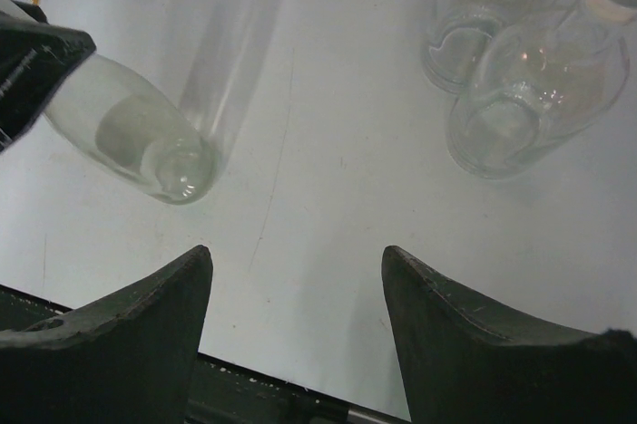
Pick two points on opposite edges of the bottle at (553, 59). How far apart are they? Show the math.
Physical size ≈ 8.2 cm
Edges: (525, 18), (595, 120)
Size in pixels = √((595 - 525)² + (120 - 18)²) = 124 px
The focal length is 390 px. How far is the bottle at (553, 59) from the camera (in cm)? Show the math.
Distance from the camera = focal length × physical size / size in pixels = 390 × 8.2 / 124 = 25.8 cm
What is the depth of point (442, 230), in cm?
38.8
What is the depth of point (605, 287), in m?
0.354
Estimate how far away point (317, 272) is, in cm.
40.2
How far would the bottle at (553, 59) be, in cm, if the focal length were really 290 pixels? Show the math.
Distance from the camera = focal length × physical size / size in pixels = 290 × 8.2 / 124 = 19.2 cm
